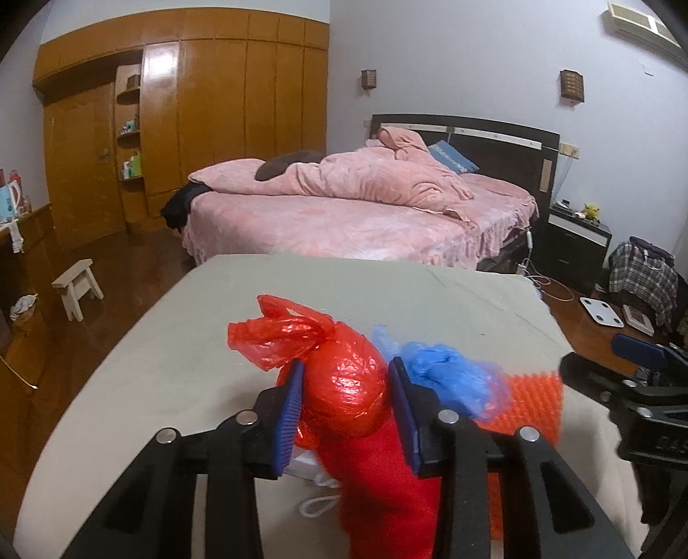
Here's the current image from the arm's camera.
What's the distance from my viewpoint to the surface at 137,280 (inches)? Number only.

58.5

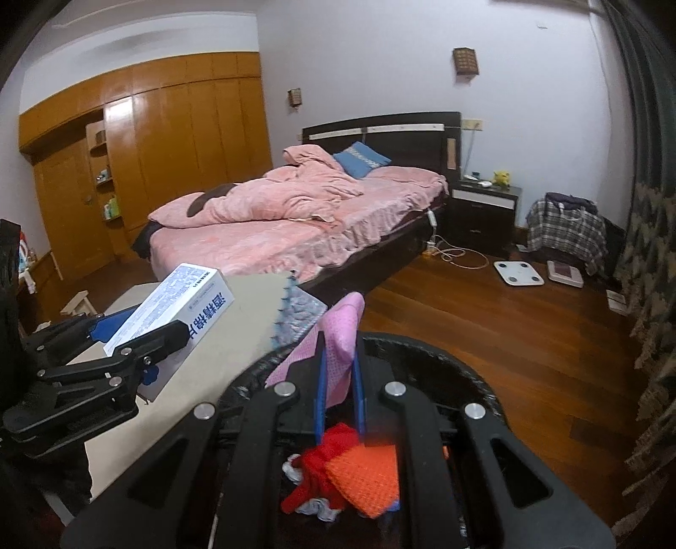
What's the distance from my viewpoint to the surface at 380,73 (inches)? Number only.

72.5

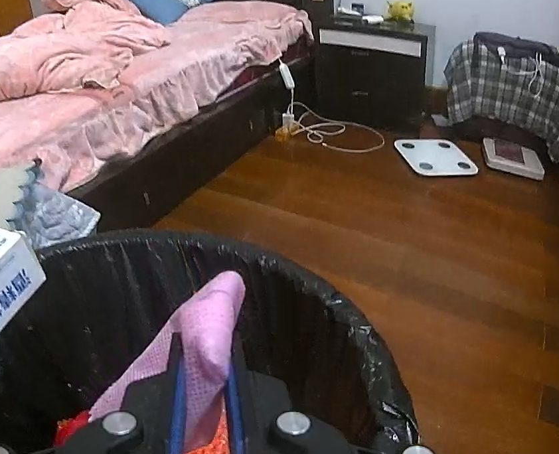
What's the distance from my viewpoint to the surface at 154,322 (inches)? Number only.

12.2

